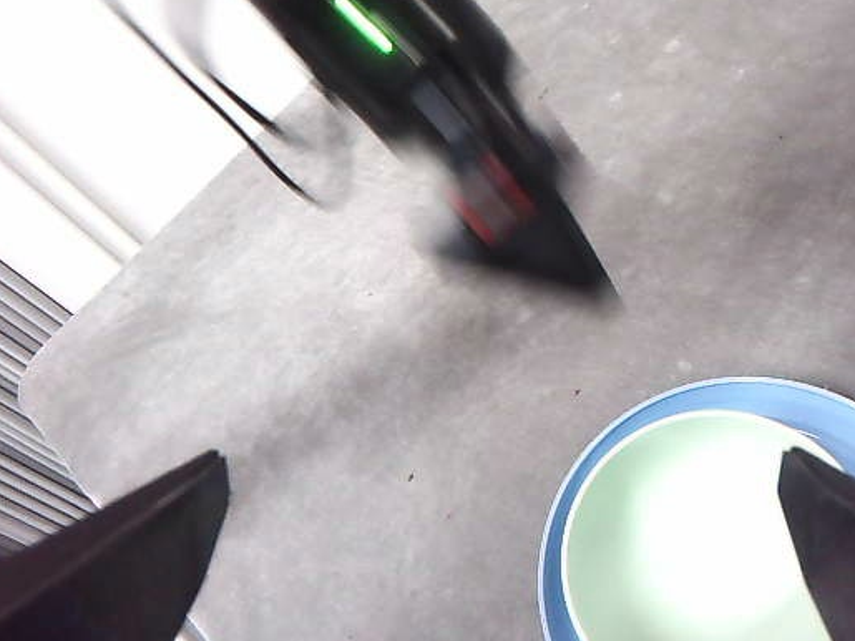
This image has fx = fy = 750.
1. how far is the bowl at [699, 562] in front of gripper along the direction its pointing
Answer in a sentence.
Along the gripper's pointing direction, the bowl at [699, 562] lies ahead of the fingertips by 20.4 centimeters.
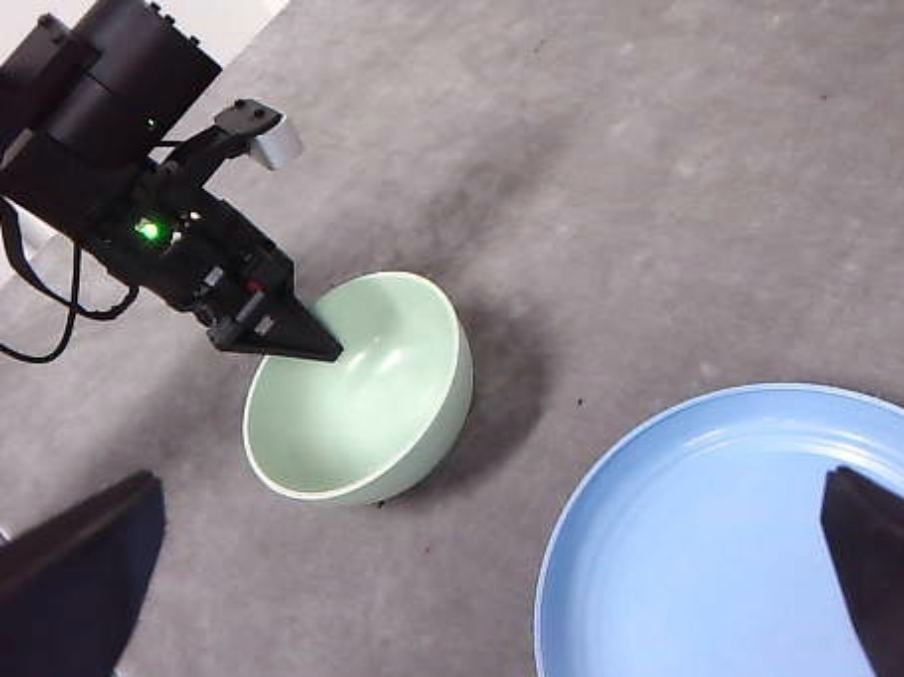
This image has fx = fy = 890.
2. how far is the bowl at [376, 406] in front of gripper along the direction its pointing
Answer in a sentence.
Along the gripper's pointing direction, the bowl lies ahead of the fingertips by 35.7 centimeters.
